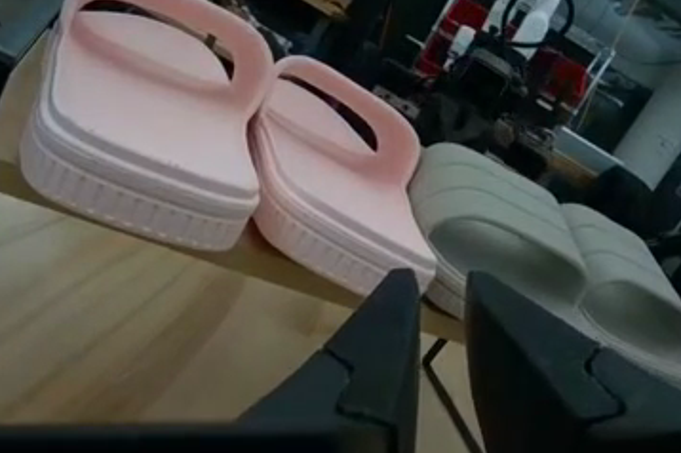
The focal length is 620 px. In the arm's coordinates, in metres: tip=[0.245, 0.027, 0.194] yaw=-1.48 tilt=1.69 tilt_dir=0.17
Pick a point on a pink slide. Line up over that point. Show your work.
Pink slide: pixel (333, 216)
Going straight down, the gripper lands: below the picture
Gap right in the picture ≈ -0.020 m
Gap up in the picture ≈ 0.149 m
Picture right, in the arm's axes = (cos(yaw), sin(yaw)) = (cos(-1.48), sin(-1.48)) = (0.091, -0.996)
Picture up, in the arm's axes = (-sin(yaw), cos(yaw)) = (0.996, 0.091)
Move = gap right × picture right + gap up × picture up = -0.020 × (0.091, -0.996) + 0.149 × (0.996, 0.091) = (0.147, 0.033) m
New position = tip + move = (0.245, 0.027) + (0.147, 0.033) = (0.392, 0.060) m
Distance to move = √(0.147² + 0.033²) = 0.151 m
Lined up before moving (within 0.02 m)? 0.151 ≥ 0.02, so no
